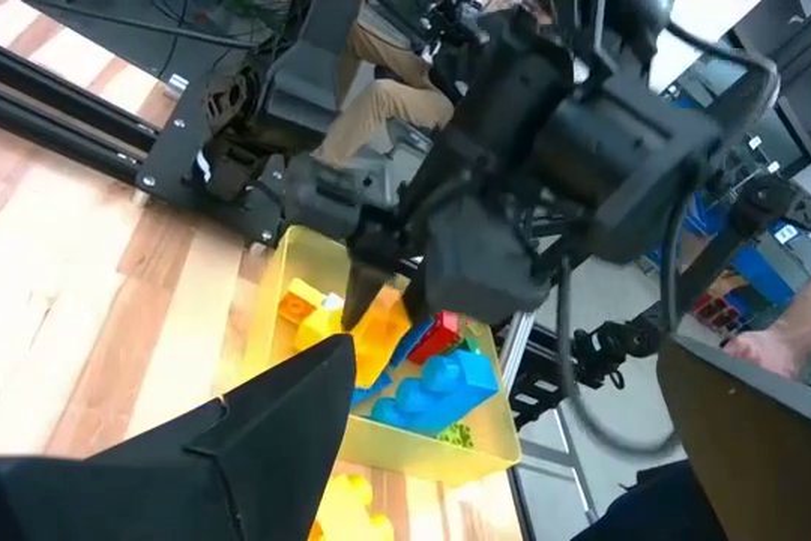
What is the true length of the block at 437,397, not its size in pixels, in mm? 92 millimetres
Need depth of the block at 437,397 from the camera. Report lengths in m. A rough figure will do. 0.38 metres
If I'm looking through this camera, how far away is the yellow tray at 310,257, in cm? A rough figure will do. 47 centimetres
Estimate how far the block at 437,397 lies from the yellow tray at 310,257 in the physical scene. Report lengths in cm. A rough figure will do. 20 centimetres
